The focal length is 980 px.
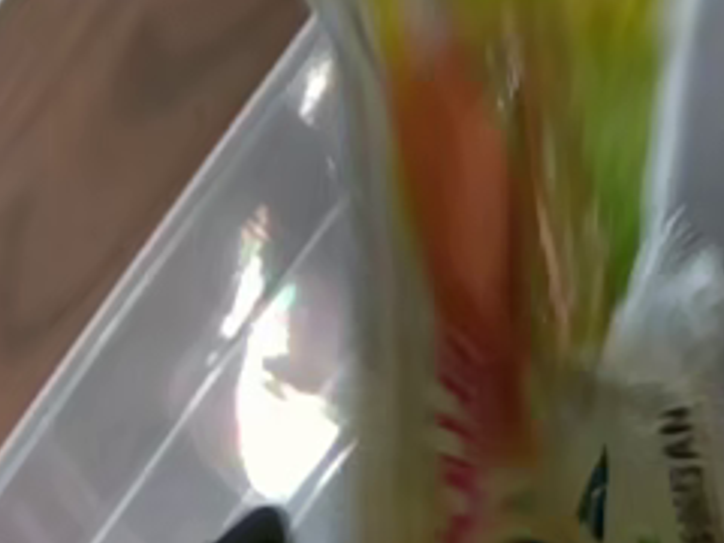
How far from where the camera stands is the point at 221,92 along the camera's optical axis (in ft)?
1.037

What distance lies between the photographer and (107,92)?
0.339 m

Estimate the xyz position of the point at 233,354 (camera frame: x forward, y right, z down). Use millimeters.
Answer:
(294, -35, 24)

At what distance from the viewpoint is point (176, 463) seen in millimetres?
296

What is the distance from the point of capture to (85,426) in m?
0.315

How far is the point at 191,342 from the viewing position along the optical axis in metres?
0.302

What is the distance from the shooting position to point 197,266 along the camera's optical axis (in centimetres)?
30.7

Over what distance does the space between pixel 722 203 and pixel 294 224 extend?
124 mm

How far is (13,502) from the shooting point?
32.3cm

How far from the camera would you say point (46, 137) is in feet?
1.142

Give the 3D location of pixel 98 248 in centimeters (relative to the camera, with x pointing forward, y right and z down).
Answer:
(32.7, -8.2, -0.8)

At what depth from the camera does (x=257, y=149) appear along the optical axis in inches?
12.00

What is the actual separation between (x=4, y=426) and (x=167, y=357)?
6.4cm

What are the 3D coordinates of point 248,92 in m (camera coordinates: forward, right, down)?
(0.311, -0.034, -0.056)
